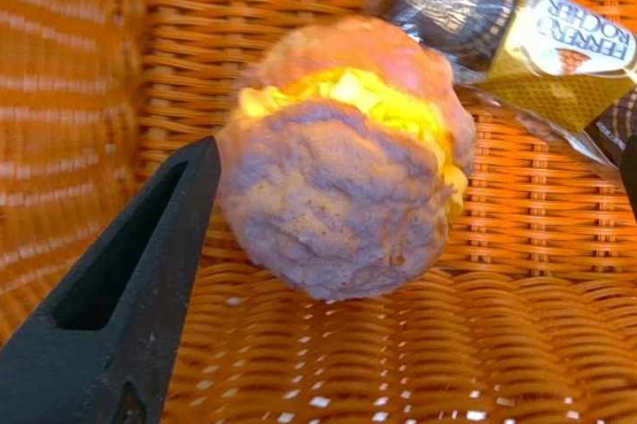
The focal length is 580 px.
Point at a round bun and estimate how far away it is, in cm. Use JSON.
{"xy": [343, 167], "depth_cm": 14.9}
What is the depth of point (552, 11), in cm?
18.1
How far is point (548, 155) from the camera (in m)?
0.214
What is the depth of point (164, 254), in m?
0.088
